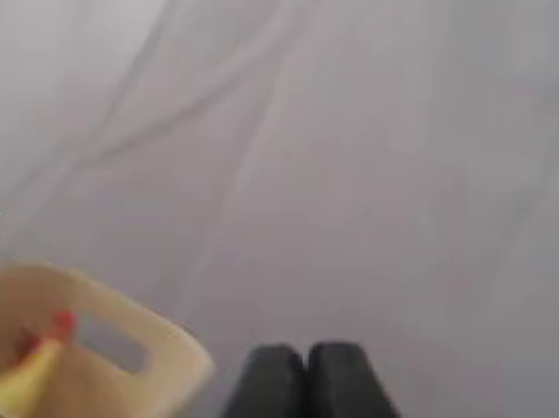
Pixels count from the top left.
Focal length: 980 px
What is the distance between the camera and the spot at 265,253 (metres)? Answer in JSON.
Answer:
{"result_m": 0.886}
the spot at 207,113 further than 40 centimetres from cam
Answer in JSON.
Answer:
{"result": true}
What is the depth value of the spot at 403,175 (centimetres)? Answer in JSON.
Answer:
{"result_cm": 84.4}
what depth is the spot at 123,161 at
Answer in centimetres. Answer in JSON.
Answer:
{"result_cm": 91.9}
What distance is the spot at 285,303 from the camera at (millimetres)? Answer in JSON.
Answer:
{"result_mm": 884}
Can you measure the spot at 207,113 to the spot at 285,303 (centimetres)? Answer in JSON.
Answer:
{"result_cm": 18.5}
